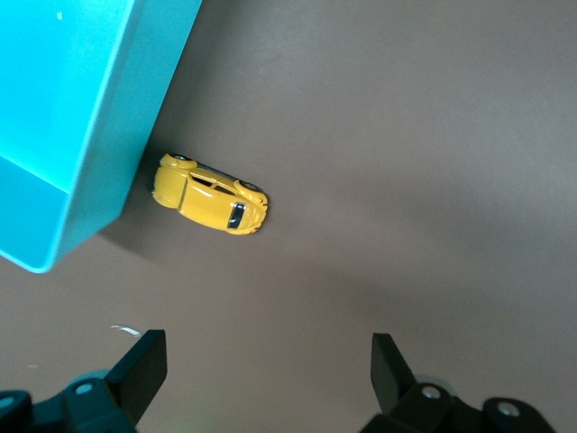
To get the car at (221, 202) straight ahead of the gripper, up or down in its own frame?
up
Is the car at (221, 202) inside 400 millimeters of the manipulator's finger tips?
yes
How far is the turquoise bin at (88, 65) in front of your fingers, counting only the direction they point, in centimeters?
15.8 centimeters
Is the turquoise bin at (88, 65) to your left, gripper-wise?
yes
